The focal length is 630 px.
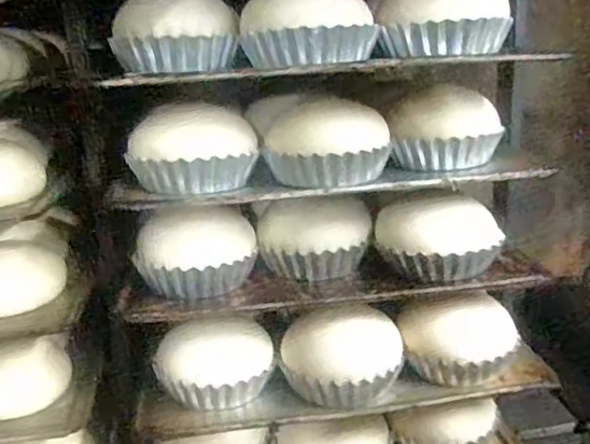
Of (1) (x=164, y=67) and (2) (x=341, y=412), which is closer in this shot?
(1) (x=164, y=67)

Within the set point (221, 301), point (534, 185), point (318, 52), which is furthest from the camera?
point (534, 185)

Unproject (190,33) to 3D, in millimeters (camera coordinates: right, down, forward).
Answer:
(-72, -129, 437)

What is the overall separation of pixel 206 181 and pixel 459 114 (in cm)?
19.8

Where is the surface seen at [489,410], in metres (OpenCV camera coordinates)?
(0.169, 0.163, 0.550)

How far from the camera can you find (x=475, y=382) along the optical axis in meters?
0.505

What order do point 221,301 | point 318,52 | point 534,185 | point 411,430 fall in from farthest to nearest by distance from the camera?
point 534,185, point 411,430, point 221,301, point 318,52

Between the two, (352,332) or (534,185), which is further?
(534,185)

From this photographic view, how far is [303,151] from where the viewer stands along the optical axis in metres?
0.450

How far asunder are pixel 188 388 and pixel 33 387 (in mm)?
129

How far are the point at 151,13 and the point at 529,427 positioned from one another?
1148 millimetres

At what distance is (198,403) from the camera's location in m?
0.486

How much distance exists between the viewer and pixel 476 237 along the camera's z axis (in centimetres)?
49.2

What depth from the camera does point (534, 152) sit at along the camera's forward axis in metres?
1.442

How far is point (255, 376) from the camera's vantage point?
1.621 ft

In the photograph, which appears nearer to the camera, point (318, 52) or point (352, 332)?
point (318, 52)

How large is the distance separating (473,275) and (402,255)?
0.057 metres

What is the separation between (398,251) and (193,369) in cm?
18.3

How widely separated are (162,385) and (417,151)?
271mm

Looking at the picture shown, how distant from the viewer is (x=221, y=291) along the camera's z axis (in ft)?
1.600

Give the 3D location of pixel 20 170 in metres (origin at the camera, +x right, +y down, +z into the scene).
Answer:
(-0.196, -0.037, 0.453)

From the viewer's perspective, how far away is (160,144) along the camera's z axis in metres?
0.446

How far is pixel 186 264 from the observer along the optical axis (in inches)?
18.49
